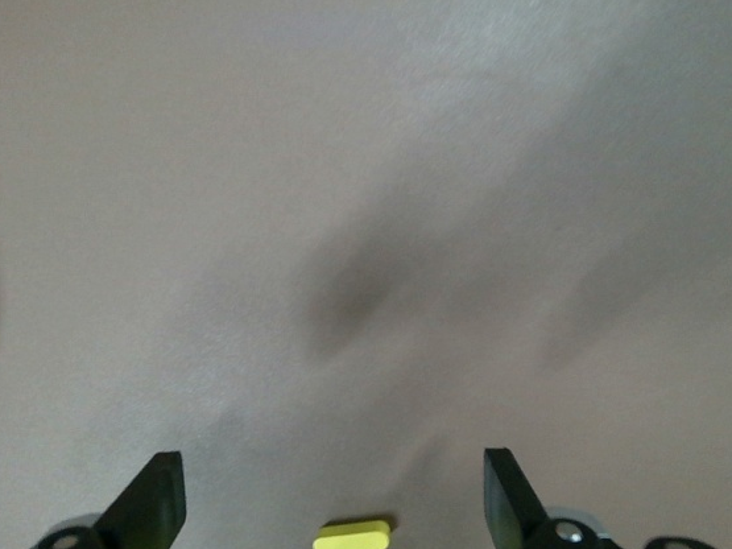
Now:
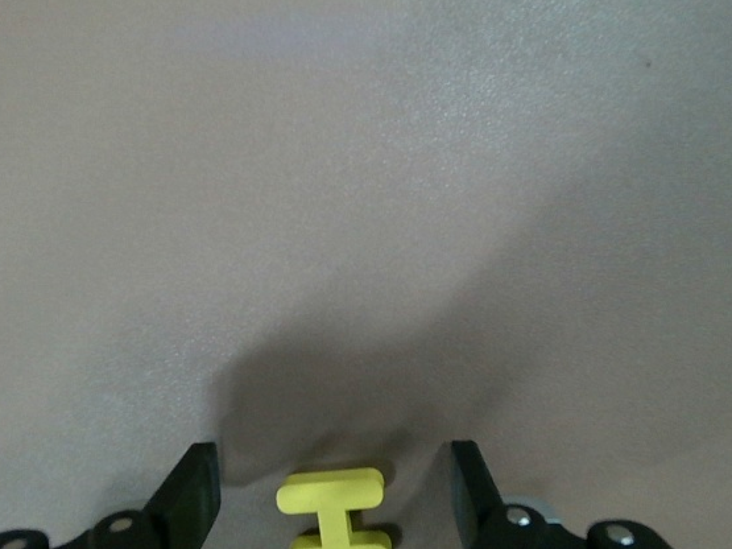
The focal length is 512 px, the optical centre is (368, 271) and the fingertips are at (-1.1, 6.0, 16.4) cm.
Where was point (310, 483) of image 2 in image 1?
[337, 535]
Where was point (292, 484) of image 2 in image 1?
[324, 535]
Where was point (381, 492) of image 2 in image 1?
[388, 539]
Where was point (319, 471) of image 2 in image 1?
[344, 523]
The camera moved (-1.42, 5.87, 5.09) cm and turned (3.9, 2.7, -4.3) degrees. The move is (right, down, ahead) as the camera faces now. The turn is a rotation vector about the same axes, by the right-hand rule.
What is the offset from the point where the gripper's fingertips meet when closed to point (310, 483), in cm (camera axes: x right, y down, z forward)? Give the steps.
In image 1: (337, 535)
Lens distortion: small
Without the rotation = (337, 535) rotated by (-3.9, -2.7, 4.3) degrees = (289, 578)
Parallax in y = 578 - 483 = 95 px
Pixels from centre = 578 - 271 = 307 px
Depth = (focal length * move down - pixels from centre * move ahead) / parallax = (512 * 5.87 - 307 * 5.09) / 95 = (3005.44 - 1562.63) / 95 = 1442.81 / 95 = 15.2 cm
Right of the camera = (x - centre x) * depth / focal length = (310 - 368) * 15.2 / 512 = -1.7 cm
Down from the camera = (y - centre y) * depth / focal length = (483 - 271) * 15.2 / 512 = 6.3 cm
From the fingertips = (right, down, depth) - fingertips = (-1.7, 6.3, 15.2) - (-1.1, 6.0, 16.4) = (-0.6, 0.3, -1.2) cm
Between the fingers? yes
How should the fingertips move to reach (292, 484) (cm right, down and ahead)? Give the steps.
In image 1: (324, 535)
Lens distortion: small
Without the rotation = (324, 535) rotated by (-3.9, -2.7, 4.3) degrees = (275, 577)
Parallax in y = 577 - 484 = 93 px
Pixels from centre = 577 - 271 = 306 px
Depth = (focal length * move down - pixels from centre * move ahead) / parallax = (512 * 5.87 - 306 * 5.09) / 93 = (3005.44 - 1557.54) / 93 = 1447.9 / 93 = 15.6 cm
Right of the camera = (x - centre x) * depth / focal length = (292 - 368) * 15.6 / 512 = -2.3 cm
Down from the camera = (y - centre y) * depth / focal length = (484 - 271) * 15.6 / 512 = 6.5 cm
From the fingertips = (right, down, depth) - fingertips = (-2.3, 6.5, 15.6) - (-1.1, 6.0, 16.4) = (-1.2, 0.5, -0.8) cm
Between the fingers? yes
